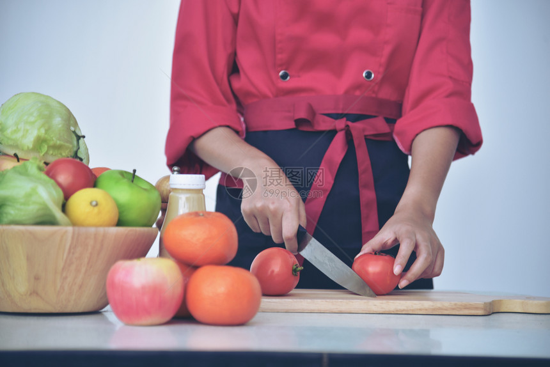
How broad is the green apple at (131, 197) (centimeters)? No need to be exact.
8
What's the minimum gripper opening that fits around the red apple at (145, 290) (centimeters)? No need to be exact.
8
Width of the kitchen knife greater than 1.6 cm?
yes
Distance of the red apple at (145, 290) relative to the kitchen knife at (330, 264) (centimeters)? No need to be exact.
34
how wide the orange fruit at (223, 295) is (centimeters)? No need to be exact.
8
